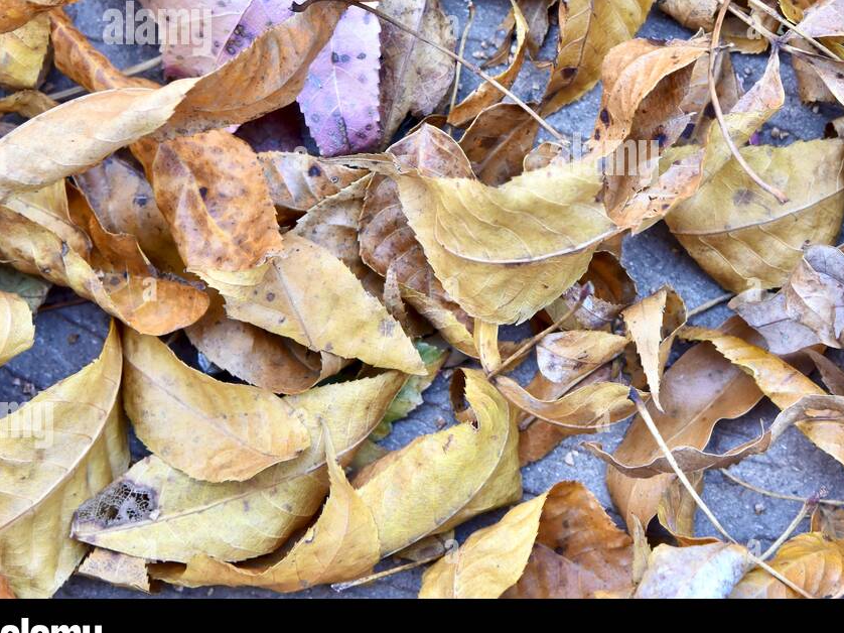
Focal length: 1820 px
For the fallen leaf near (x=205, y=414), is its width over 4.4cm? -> No
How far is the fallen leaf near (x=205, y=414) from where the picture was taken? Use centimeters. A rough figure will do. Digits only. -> 58
